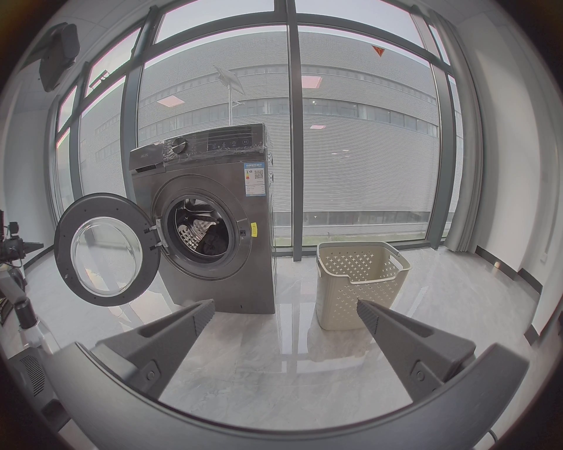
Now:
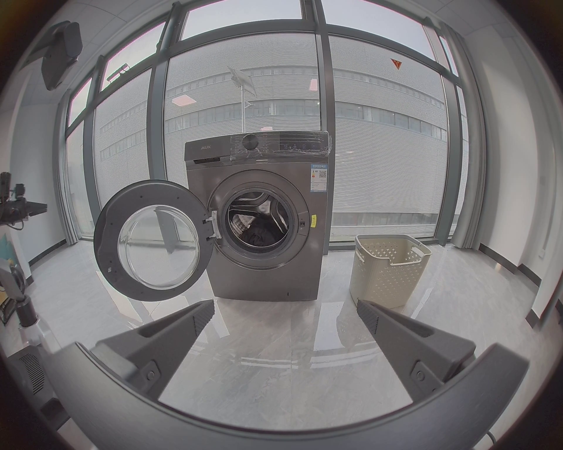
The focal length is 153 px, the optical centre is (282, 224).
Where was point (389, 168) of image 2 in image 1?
[371, 164]
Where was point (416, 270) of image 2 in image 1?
[390, 287]
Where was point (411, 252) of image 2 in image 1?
[388, 262]
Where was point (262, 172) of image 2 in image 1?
[194, 177]
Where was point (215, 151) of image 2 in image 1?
[152, 159]
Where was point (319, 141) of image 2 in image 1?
[251, 136]
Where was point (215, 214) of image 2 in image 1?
[159, 223]
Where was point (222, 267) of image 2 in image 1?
[175, 275]
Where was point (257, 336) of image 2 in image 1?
[205, 348]
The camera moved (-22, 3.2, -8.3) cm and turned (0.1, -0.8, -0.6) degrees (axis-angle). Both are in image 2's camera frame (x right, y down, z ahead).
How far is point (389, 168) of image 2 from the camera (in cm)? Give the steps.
Match in image 1: (371, 164)
Lens distortion: too large to triangulate
Estimated depth: about 108.9 cm
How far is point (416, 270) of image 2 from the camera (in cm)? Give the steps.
Match in image 1: (390, 287)
Lens distortion: too large to triangulate
Estimated depth: about 57.3 cm
